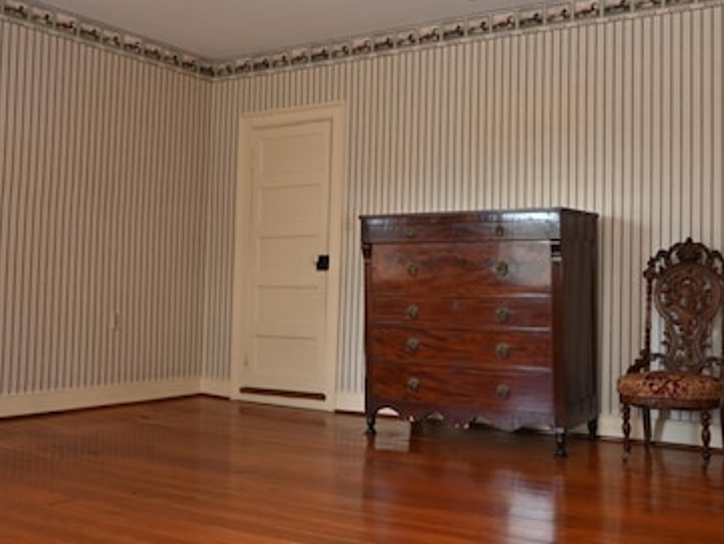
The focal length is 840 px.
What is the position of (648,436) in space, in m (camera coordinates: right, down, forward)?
(1.55, 0.89, 4.51)

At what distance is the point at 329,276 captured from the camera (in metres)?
6.16

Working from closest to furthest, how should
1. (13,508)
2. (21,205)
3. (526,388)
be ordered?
1. (13,508)
2. (526,388)
3. (21,205)

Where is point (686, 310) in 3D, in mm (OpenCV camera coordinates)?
(1793, 209, 4585)

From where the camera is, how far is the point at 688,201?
4763mm

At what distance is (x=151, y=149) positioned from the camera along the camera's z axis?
21.2 ft

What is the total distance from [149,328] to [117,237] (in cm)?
74

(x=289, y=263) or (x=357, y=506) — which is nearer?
(x=357, y=506)

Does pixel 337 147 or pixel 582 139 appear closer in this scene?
pixel 582 139

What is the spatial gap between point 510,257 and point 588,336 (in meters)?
0.73

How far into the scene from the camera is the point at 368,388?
198 inches

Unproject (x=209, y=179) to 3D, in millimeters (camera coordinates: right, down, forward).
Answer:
(-1245, -759, 6922)

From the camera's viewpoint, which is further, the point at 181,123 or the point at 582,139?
the point at 181,123

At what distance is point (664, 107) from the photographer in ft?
15.9

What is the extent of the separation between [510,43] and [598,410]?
7.88 feet

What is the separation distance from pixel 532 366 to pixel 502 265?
564 millimetres

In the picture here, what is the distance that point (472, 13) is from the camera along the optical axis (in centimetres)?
551

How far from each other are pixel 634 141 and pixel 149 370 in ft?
12.7

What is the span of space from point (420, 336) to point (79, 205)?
104 inches

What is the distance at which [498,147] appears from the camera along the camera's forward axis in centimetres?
544

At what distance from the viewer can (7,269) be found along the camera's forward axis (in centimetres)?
545

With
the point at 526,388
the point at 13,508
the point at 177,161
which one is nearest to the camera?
the point at 13,508

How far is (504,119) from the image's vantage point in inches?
214
